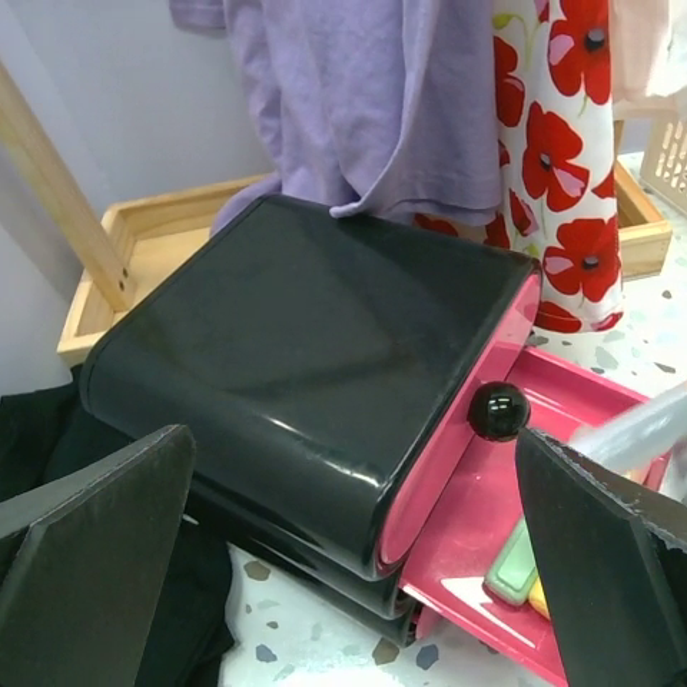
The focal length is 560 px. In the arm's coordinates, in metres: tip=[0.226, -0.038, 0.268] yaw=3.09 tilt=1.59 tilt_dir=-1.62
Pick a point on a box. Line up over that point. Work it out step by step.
Box: at (304, 358)
Spot straight below the gripper: (433, 673)
Offset right in the picture ≈ -0.042 m
Offset up in the picture ≈ 0.100 m
Picture right, in the arm's axes = (cos(yaw), sin(yaw)) = (cos(3.09), sin(3.09)) = (-0.999, 0.052)
Picture up, in the arm's axes = (-sin(yaw), cos(yaw)) = (-0.052, -0.999)
Move = offset right × picture right + offset up × picture up = -0.042 × (-0.999, 0.052) + 0.100 × (-0.052, -0.999) = (0.037, -0.102) m
New position = tip + move = (0.226, -0.038) + (0.037, -0.102) = (0.263, -0.140) m
Length of the move = √(0.037² + (-0.102)²) = 0.109 m
Lined up to begin with (within 0.02 m)? 0.109 ≥ 0.02, so no
